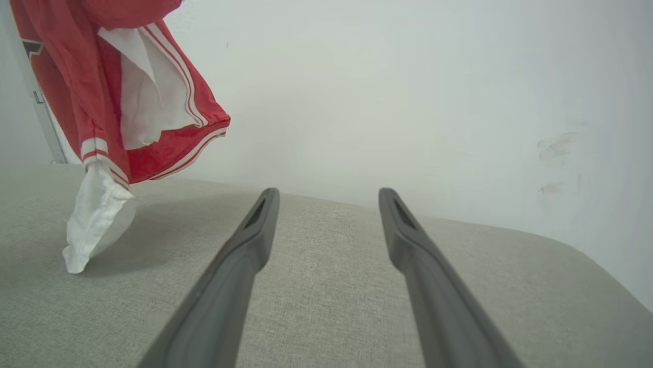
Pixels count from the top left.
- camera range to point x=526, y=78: 0.461 m
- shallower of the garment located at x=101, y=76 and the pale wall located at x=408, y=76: The garment
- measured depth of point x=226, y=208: 0.381 m
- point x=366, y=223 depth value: 0.377 m
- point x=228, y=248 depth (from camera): 0.078 m
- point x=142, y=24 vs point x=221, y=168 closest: Point x=142, y=24
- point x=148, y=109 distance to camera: 0.239 m
